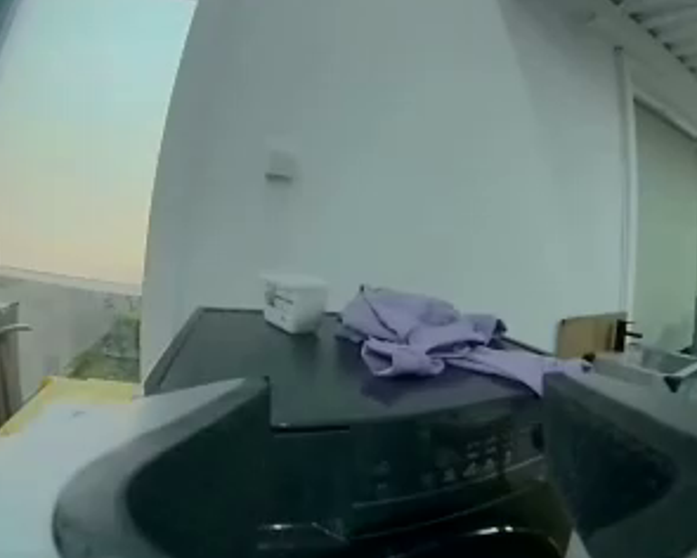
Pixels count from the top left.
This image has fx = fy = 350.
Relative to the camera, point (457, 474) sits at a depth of 39 cm.
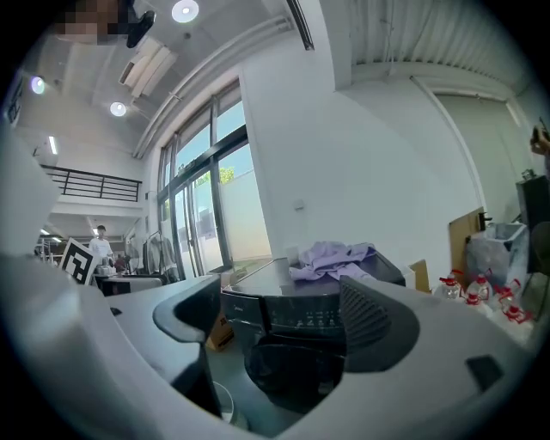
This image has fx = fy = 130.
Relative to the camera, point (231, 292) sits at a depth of 42 cm.
